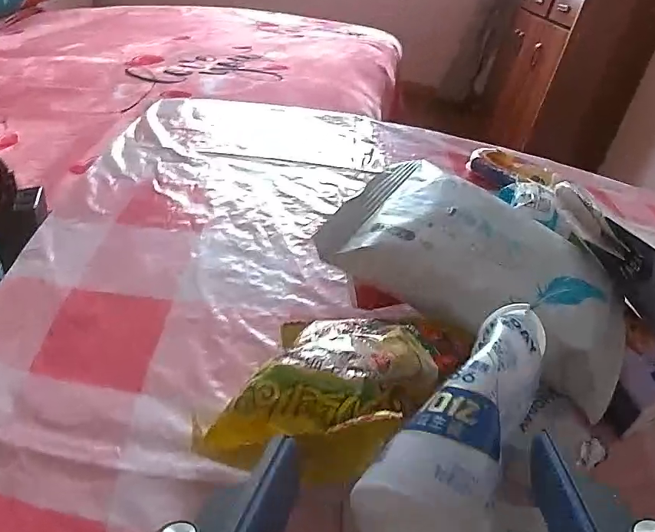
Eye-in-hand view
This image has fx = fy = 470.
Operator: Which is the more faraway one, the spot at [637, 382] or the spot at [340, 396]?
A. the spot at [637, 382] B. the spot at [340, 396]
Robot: A. the spot at [637, 382]
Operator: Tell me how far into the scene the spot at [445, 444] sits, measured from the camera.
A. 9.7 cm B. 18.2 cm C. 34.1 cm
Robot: A. 9.7 cm
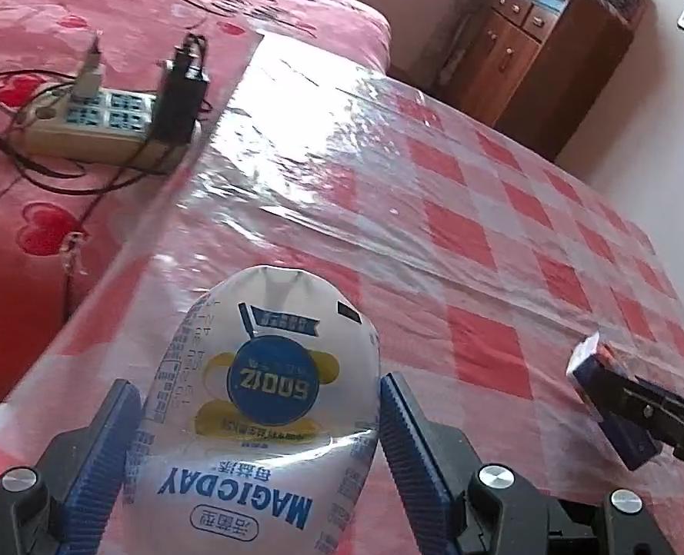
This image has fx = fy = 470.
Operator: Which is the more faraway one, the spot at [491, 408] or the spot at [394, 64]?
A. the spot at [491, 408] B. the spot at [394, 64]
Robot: B. the spot at [394, 64]
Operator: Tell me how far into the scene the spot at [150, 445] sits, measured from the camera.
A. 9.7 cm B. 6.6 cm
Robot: A. 9.7 cm
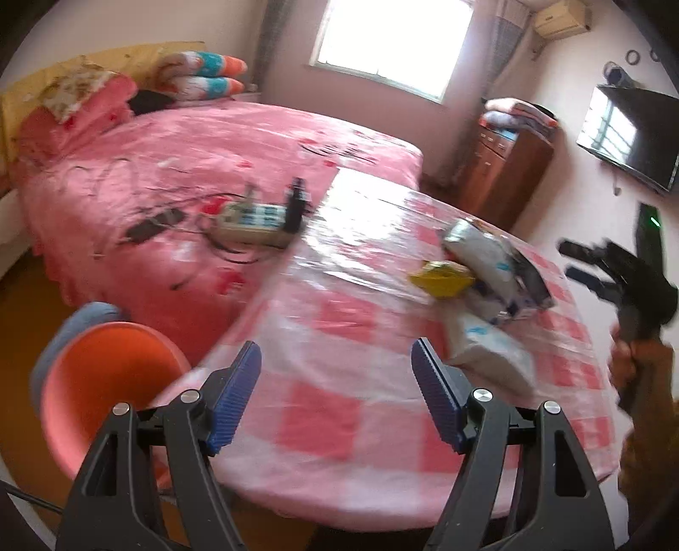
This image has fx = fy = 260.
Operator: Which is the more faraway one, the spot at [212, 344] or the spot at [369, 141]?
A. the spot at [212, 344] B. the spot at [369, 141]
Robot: B. the spot at [369, 141]
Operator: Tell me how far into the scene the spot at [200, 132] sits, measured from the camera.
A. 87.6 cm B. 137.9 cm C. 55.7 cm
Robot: A. 87.6 cm
